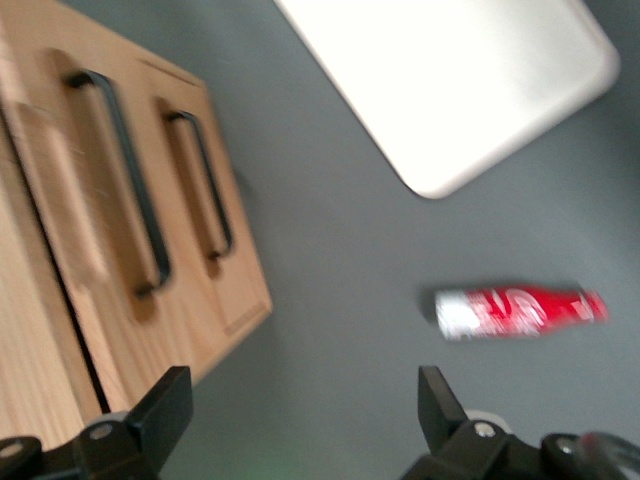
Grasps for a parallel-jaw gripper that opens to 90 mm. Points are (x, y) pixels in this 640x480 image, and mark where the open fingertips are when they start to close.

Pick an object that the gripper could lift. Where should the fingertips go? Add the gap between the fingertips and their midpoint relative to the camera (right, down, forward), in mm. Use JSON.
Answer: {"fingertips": [[498, 336], [530, 277]], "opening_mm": 89, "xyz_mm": [246, 87, 499]}

